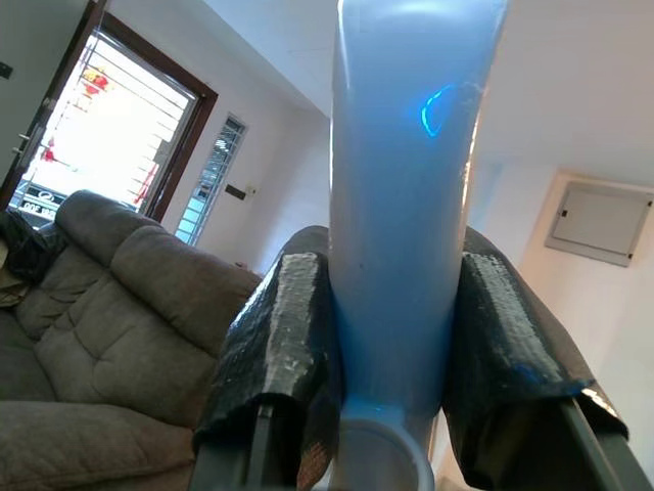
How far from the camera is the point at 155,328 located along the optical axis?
919mm

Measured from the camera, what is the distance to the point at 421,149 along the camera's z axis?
61 mm

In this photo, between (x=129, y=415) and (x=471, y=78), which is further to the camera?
(x=129, y=415)

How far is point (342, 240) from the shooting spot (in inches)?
2.55

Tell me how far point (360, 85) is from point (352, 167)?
1.2 cm

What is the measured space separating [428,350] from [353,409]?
1.5 cm

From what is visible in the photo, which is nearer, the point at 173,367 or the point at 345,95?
the point at 345,95

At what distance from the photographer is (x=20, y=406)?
82.1cm

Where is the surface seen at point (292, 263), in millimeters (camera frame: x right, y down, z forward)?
(-6, 4, 69)

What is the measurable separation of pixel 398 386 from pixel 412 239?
2.5 centimetres

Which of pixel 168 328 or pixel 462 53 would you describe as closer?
pixel 462 53

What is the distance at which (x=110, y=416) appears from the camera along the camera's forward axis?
0.809m

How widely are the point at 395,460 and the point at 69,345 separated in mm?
1138

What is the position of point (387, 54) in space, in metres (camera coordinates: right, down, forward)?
(0.009, -0.028, 0.063)

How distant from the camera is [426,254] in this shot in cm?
6.2

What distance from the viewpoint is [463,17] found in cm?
6.3

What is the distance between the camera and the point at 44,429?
0.798 metres

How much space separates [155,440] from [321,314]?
0.900 metres

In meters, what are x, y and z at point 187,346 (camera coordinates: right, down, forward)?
(-0.295, 0.225, 0.886)

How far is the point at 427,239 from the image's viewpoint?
62 mm

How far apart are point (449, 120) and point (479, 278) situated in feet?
0.080
